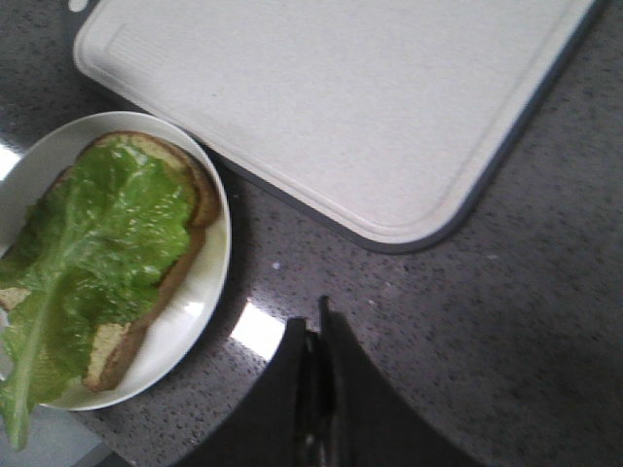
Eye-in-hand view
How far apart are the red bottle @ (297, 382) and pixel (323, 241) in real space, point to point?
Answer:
Not found
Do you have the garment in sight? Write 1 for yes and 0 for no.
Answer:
0
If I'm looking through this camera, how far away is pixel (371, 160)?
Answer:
275 millimetres
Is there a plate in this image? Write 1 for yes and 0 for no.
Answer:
1
